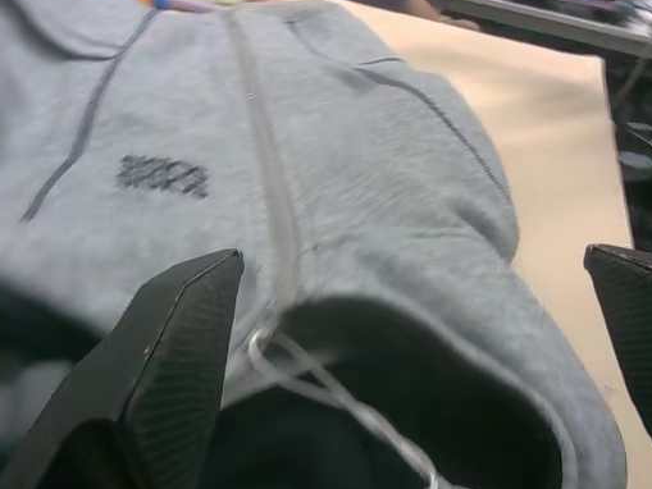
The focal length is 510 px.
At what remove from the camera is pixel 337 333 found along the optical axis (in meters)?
0.13

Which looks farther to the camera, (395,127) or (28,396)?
(395,127)

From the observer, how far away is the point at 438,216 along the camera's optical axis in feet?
0.67

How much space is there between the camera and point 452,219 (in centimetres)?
20.3

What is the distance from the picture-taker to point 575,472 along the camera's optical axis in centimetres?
10.5

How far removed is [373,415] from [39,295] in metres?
0.09

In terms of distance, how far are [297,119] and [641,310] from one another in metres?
0.23

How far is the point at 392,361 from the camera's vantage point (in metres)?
0.13

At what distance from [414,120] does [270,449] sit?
20.3 cm

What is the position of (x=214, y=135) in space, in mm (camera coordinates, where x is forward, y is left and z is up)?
(259, 56, 56)

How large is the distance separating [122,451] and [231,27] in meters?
0.38

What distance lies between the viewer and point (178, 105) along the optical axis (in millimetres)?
274

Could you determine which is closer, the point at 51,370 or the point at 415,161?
the point at 51,370

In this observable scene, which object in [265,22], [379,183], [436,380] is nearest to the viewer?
[436,380]

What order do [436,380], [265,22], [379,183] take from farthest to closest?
1. [265,22]
2. [379,183]
3. [436,380]

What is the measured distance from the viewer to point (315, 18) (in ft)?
1.41

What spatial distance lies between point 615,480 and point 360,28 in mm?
383

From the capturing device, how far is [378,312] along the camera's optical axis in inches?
5.07

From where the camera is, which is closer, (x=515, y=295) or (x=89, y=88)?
(x=515, y=295)

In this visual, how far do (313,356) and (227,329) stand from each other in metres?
0.04

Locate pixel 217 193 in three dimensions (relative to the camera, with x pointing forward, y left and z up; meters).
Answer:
(0.215, 0.045, 0.021)

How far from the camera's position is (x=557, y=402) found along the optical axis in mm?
120

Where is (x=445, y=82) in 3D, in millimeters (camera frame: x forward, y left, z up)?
(316, -76, 104)
